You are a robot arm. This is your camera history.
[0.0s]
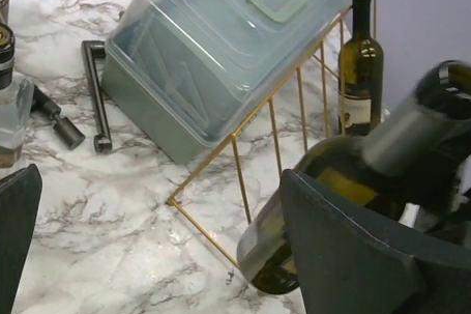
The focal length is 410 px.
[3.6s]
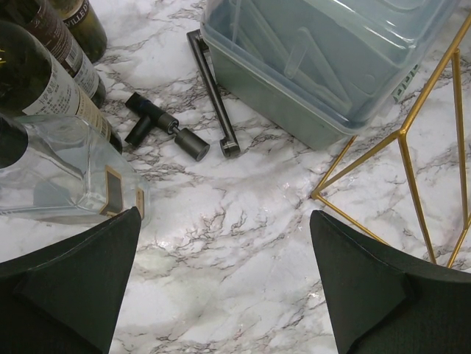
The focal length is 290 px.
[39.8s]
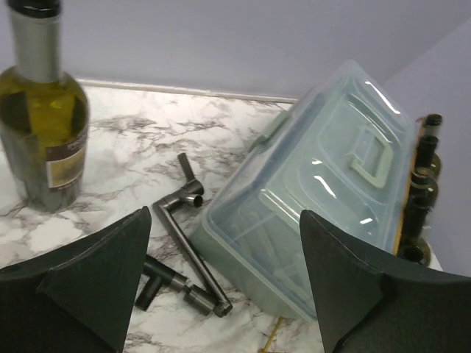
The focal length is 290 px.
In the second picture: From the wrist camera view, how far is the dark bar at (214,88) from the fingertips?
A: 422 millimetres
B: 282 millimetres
B
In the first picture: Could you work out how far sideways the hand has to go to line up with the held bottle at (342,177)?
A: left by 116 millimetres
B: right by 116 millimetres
B
